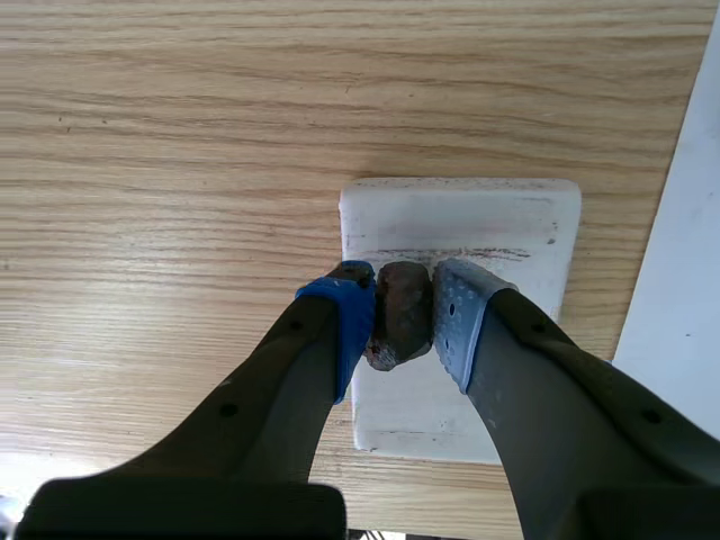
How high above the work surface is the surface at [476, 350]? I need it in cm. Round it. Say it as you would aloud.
two centimetres
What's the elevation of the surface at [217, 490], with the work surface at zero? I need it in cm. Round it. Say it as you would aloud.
nine centimetres
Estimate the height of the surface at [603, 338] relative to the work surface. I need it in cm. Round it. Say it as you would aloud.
zero centimetres
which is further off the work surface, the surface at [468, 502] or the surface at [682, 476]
the surface at [682, 476]
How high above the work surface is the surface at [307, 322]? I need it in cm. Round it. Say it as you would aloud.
three centimetres
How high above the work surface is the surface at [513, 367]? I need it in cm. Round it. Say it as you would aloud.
four centimetres
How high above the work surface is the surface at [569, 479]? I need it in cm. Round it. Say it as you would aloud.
six centimetres
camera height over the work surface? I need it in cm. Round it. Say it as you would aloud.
twelve centimetres
